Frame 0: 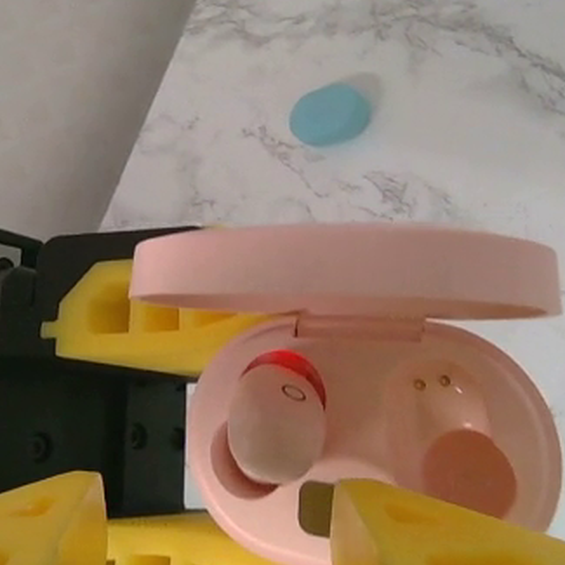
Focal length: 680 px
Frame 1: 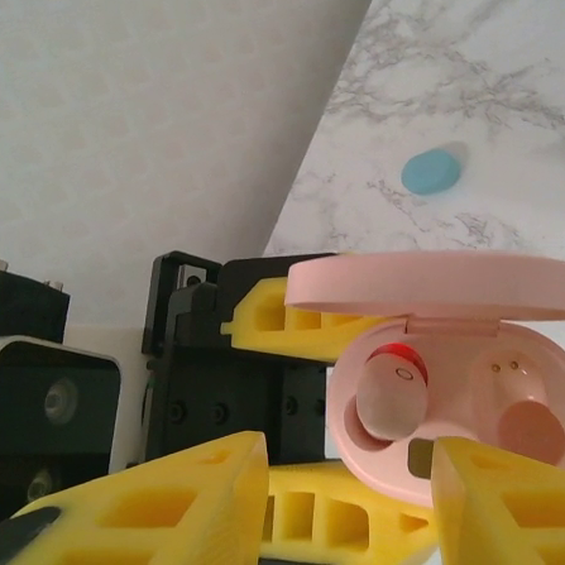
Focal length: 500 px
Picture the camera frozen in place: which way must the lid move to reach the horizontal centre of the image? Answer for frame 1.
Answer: left
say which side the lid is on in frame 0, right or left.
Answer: right
